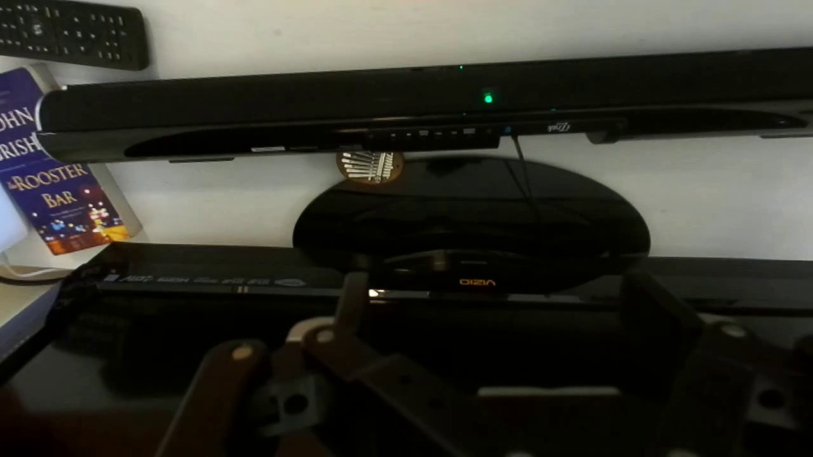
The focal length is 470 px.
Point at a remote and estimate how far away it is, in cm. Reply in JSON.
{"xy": [76, 34], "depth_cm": 41.6}
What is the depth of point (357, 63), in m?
0.452
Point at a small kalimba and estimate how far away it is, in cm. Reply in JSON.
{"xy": [371, 167], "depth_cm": 46.5}
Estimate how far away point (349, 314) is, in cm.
12.8
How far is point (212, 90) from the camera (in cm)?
42.1
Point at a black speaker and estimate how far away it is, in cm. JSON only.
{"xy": [254, 110], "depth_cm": 40.9}
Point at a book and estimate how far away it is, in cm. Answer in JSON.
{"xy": [63, 185], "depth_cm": 48.8}
